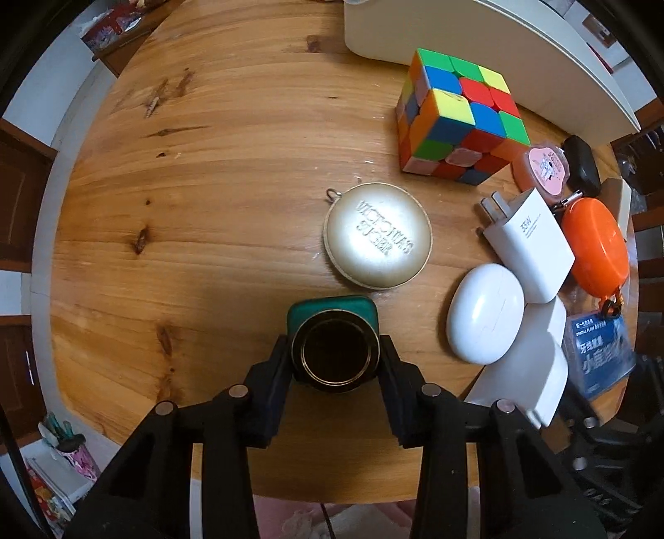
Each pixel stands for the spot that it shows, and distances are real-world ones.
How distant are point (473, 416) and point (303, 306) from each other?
8.2 centimetres

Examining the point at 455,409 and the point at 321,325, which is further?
the point at 321,325

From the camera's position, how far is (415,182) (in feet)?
0.46

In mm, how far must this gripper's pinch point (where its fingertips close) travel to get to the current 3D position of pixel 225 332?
60

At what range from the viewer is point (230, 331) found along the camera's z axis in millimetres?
132

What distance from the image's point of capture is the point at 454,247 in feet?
0.46

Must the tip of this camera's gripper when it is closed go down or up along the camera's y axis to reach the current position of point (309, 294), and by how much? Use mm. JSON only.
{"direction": "up", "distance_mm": 26}

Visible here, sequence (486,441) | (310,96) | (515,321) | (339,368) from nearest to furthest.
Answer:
(486,441), (339,368), (515,321), (310,96)

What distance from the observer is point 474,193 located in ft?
0.47

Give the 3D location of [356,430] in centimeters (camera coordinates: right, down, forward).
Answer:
(1.4, 8.8, 12.9)

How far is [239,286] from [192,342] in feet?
0.15

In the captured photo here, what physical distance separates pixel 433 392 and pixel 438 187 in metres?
0.12

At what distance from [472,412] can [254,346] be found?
0.362 feet

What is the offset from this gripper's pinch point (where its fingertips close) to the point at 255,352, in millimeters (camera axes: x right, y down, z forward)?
(-42, 6, 0)

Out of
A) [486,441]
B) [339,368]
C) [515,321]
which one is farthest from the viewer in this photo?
[515,321]

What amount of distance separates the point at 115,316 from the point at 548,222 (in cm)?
29.4

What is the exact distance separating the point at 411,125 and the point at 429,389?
12.6 centimetres

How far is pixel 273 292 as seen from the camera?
0.13 m

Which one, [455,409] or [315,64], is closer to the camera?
[455,409]

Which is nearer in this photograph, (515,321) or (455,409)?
(455,409)

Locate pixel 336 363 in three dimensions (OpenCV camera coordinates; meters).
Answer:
(0.001, 0.035, 0.099)

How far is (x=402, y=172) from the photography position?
5.57 inches

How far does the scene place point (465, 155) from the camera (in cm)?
11.1

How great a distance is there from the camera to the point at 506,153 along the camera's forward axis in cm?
9.9

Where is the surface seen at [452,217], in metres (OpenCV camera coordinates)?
(0.073, -0.037, 0.140)

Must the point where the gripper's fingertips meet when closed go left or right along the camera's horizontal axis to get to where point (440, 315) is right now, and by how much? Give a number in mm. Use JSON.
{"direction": "right", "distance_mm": 62}

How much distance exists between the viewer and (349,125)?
0.471 feet
